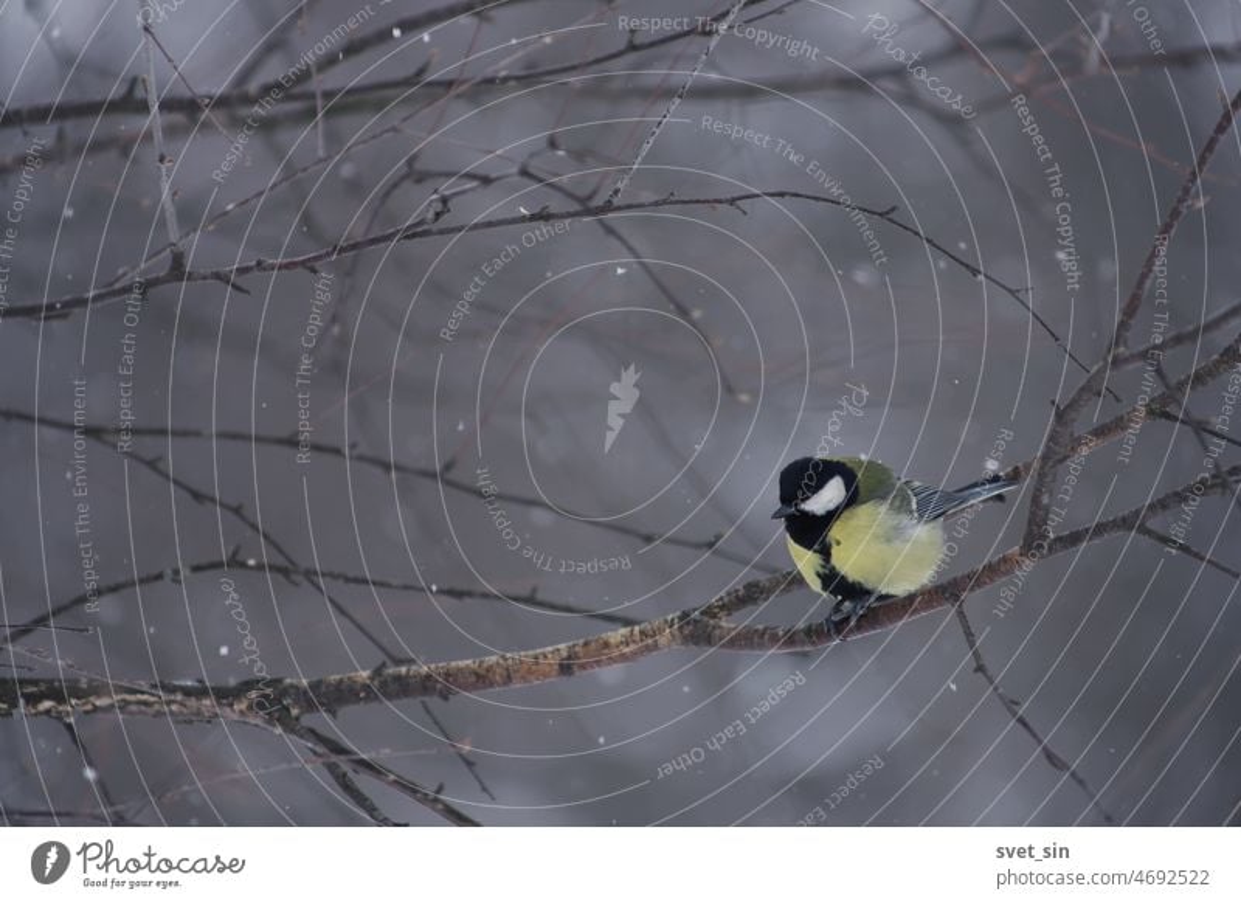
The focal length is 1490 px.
[request] What's the actual width across the bird? Tell me briefly.
[reply] Looks like 6.3 cm.
